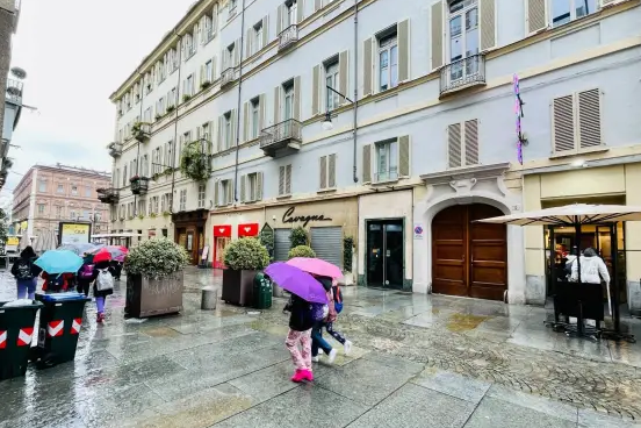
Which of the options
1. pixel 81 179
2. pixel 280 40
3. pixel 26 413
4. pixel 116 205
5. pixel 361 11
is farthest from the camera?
pixel 81 179

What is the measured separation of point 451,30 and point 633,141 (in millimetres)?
6976

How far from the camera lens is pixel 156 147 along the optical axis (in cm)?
3023

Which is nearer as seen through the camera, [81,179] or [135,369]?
[135,369]

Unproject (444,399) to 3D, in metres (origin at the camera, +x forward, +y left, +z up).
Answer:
(3.79, -1.42, -2.14)

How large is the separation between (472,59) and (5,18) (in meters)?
12.3

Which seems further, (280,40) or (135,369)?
(280,40)

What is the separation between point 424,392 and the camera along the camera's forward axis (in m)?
3.96

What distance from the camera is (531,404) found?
3718mm

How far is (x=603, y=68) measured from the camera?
30.5ft

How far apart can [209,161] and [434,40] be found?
657 inches

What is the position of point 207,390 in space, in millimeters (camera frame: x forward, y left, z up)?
(3857, 1348, -2091)

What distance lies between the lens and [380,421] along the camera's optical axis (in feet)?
10.7

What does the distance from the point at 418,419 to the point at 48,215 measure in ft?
267

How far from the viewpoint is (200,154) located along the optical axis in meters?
23.8

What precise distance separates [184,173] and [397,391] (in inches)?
977

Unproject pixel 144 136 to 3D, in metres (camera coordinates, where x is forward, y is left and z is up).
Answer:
(31.57, 16.69, 7.28)

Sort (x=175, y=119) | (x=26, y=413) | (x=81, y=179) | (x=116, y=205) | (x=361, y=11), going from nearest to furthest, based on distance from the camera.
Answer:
(x=26, y=413) < (x=361, y=11) < (x=175, y=119) < (x=116, y=205) < (x=81, y=179)

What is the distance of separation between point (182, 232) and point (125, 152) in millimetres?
16686

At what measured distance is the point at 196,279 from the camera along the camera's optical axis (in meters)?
15.7

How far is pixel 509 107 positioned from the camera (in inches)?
426

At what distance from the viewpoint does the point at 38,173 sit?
6403 centimetres
